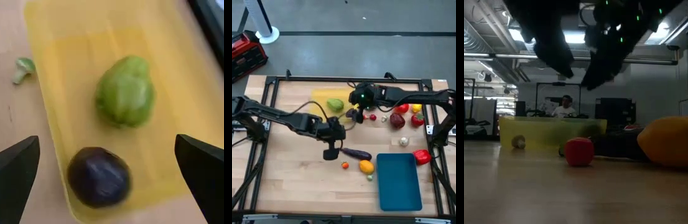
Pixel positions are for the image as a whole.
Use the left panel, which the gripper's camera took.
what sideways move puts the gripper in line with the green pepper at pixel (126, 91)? right: 1.4 inches
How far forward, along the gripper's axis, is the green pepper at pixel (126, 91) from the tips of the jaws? 5.0 inches
